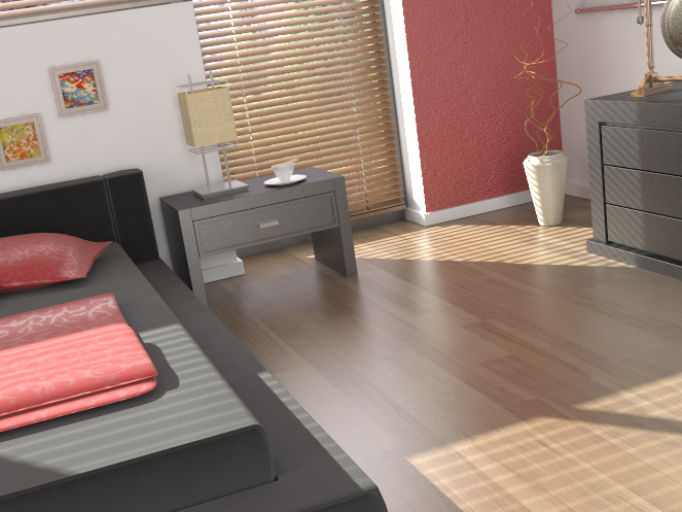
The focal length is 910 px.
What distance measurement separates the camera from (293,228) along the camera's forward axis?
12.2 ft

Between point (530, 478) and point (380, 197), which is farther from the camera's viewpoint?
point (380, 197)

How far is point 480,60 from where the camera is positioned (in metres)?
4.47

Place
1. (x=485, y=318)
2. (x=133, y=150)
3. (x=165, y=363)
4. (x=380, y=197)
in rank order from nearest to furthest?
(x=165, y=363) < (x=485, y=318) < (x=133, y=150) < (x=380, y=197)

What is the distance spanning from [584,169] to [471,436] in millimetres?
2621

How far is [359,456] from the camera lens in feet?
7.41

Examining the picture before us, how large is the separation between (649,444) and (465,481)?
44 centimetres

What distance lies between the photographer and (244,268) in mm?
4214

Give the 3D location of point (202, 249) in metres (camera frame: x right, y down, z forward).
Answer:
(-0.55, -0.02, 3.58)

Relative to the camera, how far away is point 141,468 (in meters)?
1.70

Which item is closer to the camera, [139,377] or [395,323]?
[139,377]

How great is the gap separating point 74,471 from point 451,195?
3.13 m

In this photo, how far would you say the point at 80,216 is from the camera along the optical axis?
363 centimetres

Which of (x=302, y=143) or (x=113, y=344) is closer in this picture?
(x=113, y=344)

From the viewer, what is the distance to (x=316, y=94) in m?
4.40

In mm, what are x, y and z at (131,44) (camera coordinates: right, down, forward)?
(-870, -873, 3762)

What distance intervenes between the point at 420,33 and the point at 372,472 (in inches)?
105

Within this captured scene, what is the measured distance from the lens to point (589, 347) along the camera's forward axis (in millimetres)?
2743

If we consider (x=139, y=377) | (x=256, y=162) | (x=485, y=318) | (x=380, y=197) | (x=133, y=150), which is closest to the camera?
(x=139, y=377)

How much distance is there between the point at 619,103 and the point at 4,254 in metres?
2.25

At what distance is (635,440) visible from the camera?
216cm

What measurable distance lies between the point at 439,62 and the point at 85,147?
5.65ft

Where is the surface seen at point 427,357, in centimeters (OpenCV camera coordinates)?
(27, 32, 283)
